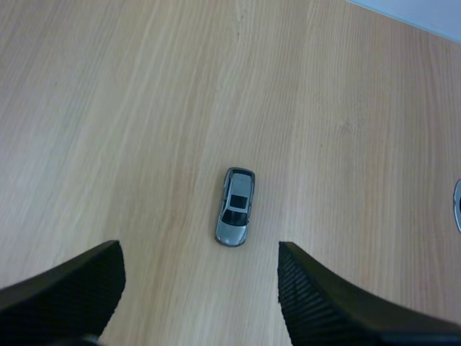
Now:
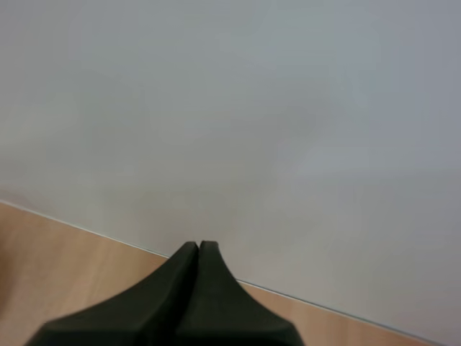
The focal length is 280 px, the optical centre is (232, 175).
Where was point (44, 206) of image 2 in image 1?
out of view
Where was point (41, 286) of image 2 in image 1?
out of view
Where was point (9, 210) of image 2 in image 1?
out of view
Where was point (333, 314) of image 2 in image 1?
out of view
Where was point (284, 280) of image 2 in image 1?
out of view
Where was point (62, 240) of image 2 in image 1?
out of view
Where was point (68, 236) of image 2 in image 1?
out of view
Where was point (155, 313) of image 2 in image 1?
on the gripper
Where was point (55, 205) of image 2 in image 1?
out of view
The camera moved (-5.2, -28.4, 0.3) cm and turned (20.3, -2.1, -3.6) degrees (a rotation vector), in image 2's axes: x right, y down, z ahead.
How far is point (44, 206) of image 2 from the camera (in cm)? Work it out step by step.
Same point in image 1: out of view, so can't triangulate
Estimated depth ≈ 33.1 cm
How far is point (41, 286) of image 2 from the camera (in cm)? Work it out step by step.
Same point in image 1: out of view, so can't triangulate
Estimated depth ≈ 31.8 cm
